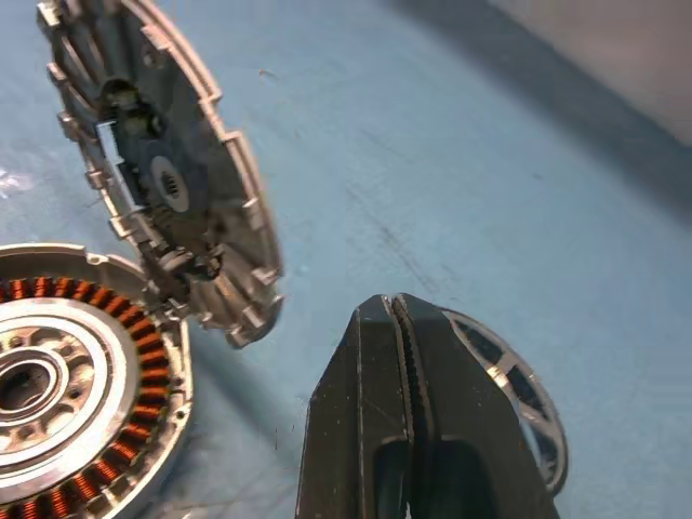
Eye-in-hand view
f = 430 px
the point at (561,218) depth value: 29.8 centimetres
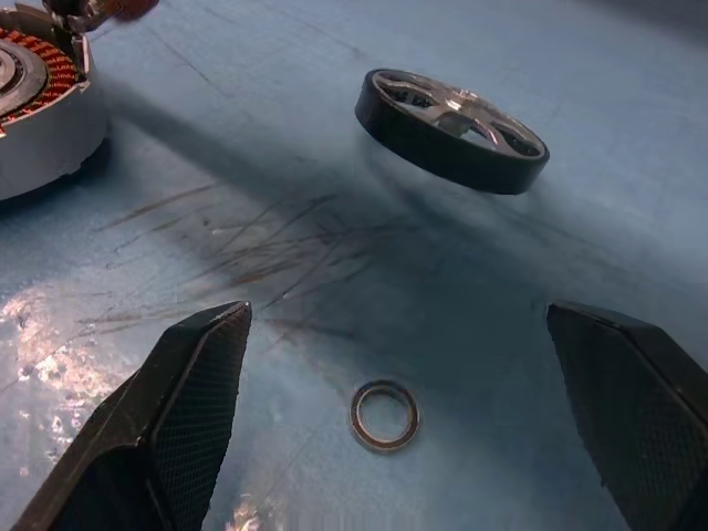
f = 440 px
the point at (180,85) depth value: 20.6 centimetres
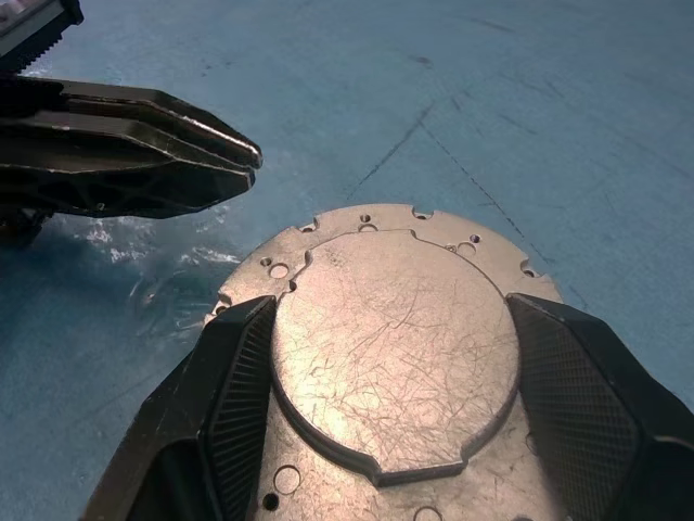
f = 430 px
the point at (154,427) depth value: 6.1 centimetres
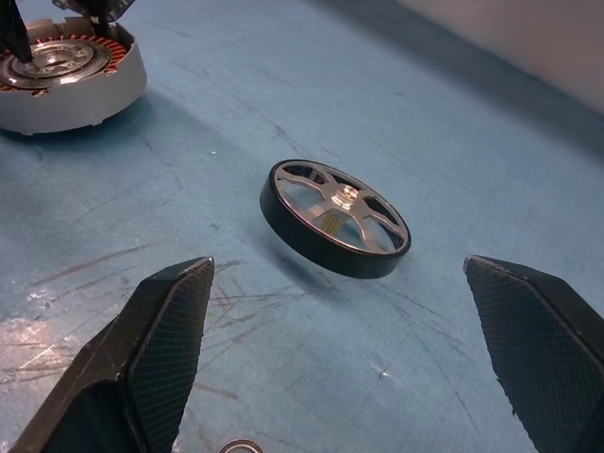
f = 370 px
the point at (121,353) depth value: 6.2 centimetres
